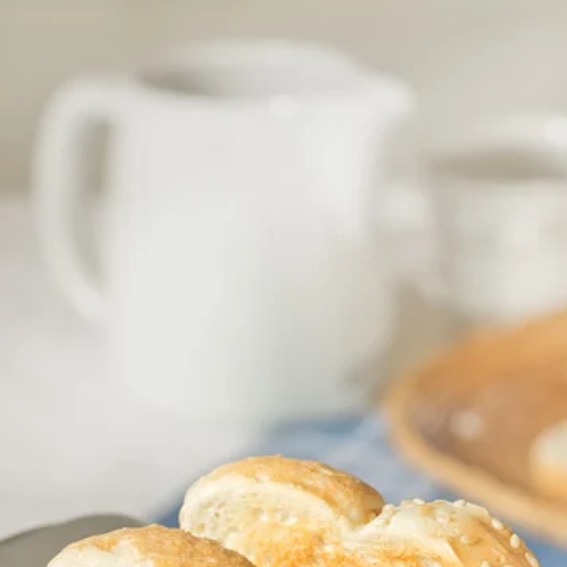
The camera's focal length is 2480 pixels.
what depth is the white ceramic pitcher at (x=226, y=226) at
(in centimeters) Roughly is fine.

102 cm

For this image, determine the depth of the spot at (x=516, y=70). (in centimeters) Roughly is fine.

132 cm

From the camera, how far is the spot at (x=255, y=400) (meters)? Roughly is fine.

1.04 m

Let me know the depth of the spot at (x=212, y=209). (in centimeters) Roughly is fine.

102 cm

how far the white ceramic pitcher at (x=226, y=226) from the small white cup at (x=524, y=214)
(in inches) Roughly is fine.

5 in

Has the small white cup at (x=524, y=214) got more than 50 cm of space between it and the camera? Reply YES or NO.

YES

